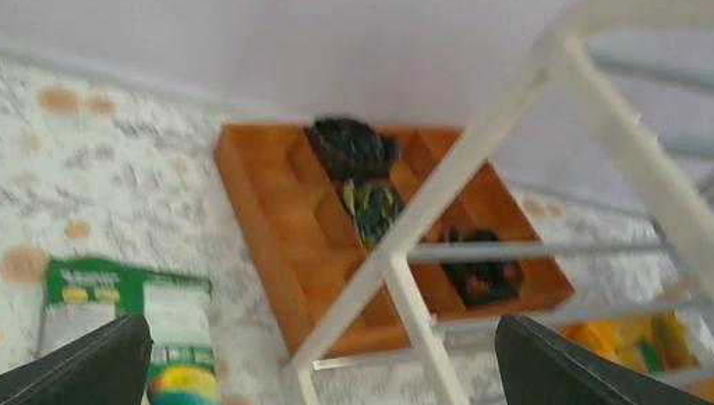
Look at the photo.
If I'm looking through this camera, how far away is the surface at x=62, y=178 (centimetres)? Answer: 53.7 cm
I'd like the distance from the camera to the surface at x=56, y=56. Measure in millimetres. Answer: 637 mm
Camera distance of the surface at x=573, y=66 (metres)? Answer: 0.257 m
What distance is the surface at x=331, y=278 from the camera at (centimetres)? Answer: 56.7 cm
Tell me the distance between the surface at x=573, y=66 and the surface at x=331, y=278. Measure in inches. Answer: 14.0 in
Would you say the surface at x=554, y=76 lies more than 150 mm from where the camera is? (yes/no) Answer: Yes
